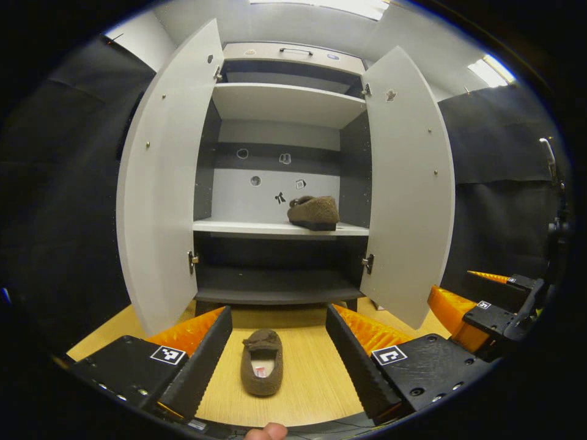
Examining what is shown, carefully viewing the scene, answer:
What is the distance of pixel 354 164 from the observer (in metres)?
0.63

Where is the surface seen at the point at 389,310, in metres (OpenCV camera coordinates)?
(0.228, 0.236, 0.374)

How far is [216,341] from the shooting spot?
0.330ft

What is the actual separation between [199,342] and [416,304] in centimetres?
38.3

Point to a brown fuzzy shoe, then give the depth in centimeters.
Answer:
[261,361], 31.3 centimeters

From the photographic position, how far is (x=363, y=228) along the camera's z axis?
0.55m

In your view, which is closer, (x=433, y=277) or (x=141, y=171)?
(x=141, y=171)

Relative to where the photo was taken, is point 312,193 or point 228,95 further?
point 312,193

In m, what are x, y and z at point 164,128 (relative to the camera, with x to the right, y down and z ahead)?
(-0.196, -0.165, 0.223)

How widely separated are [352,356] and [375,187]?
478 millimetres

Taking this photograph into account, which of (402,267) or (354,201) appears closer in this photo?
(402,267)

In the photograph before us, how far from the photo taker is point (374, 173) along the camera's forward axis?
48.4 centimetres

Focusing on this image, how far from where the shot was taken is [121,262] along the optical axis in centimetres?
16.1

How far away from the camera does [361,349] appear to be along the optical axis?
0.262 feet

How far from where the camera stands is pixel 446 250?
251mm

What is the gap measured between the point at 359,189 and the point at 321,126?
1.195 ft

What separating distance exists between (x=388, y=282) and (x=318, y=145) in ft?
2.09

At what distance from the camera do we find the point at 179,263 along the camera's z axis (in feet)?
1.09

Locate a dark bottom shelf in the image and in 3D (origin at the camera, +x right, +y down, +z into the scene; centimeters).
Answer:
(276, 285), at (-4.8, 21.8, 54.5)
